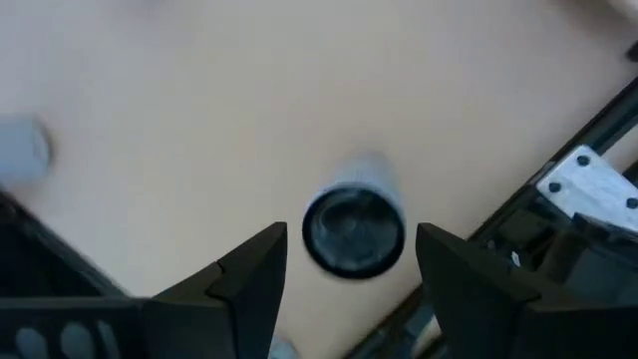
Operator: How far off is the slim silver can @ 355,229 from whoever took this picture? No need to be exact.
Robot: Roughly 16 centimeters.
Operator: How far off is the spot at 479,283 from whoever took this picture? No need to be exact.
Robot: Roughly 7 centimeters.
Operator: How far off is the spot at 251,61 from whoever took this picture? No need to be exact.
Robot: Roughly 30 centimeters.
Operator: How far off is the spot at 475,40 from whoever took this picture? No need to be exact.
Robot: Roughly 26 centimeters.
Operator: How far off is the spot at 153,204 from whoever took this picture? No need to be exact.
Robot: Roughly 34 centimeters.
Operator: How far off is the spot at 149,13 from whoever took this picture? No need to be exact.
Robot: Roughly 31 centimeters.
